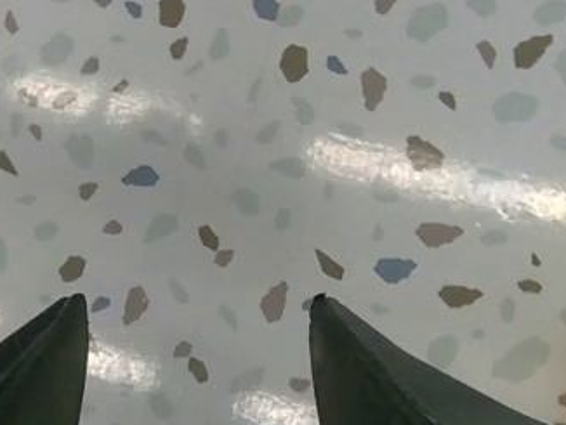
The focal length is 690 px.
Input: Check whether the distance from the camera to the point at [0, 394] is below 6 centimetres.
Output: no
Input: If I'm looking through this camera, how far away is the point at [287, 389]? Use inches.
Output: 13.3 inches
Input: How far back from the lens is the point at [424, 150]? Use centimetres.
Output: 33.9 centimetres
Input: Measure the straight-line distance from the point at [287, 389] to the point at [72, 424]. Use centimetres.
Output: 21.9 centimetres
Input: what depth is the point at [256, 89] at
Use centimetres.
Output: 34.8 centimetres
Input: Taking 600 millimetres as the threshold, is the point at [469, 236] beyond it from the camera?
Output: no
